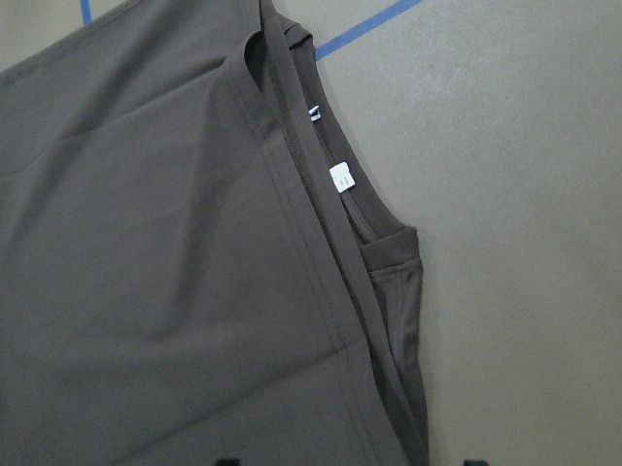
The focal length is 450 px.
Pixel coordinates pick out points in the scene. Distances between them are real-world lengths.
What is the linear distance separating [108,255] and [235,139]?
132 mm

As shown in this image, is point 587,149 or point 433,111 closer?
point 587,149

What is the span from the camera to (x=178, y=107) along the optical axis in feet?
1.181

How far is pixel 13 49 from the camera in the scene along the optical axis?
46.8 cm

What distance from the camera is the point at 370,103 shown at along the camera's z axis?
30.0 centimetres

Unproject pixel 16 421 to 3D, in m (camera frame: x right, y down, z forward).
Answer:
(-0.218, 0.140, 0.329)

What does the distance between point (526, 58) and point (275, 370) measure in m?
0.242

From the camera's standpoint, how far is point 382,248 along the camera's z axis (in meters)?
0.264

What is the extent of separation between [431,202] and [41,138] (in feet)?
1.163

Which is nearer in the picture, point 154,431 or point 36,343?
point 154,431

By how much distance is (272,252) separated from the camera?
29.3cm

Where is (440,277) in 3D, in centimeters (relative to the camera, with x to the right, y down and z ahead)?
(7.2, 2.6, 25.3)

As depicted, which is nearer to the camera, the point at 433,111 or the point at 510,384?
the point at 510,384

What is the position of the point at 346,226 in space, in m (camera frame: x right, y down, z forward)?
(0.021, -0.003, 0.277)

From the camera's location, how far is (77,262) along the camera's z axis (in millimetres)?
351

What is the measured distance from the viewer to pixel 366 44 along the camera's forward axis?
314 millimetres

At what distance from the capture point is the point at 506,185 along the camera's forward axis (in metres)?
0.254

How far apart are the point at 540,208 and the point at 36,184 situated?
394mm

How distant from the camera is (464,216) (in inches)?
10.16

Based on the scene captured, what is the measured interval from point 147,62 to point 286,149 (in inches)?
6.78

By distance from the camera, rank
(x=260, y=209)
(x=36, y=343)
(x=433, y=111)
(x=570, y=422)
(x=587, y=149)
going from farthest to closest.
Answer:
(x=36, y=343), (x=260, y=209), (x=433, y=111), (x=587, y=149), (x=570, y=422)

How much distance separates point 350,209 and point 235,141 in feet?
0.348

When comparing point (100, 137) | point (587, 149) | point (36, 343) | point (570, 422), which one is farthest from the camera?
point (100, 137)
